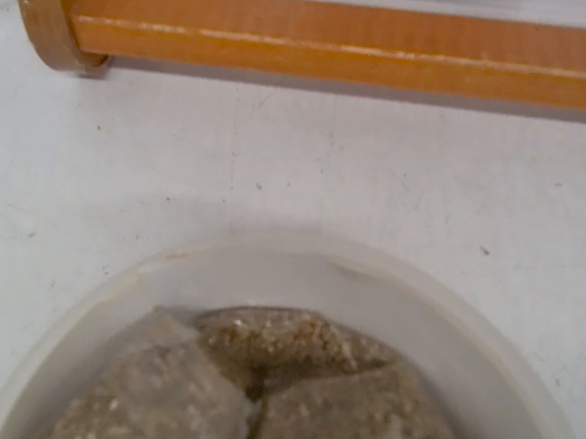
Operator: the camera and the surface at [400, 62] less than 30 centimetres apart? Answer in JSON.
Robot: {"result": true}
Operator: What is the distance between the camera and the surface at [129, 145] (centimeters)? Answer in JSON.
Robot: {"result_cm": 14.2}
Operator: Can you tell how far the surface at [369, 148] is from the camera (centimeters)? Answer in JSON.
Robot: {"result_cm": 14.6}
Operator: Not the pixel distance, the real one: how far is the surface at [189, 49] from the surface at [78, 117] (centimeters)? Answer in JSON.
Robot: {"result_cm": 3.8}
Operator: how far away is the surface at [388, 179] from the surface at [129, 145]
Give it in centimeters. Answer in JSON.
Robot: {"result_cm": 6.7}
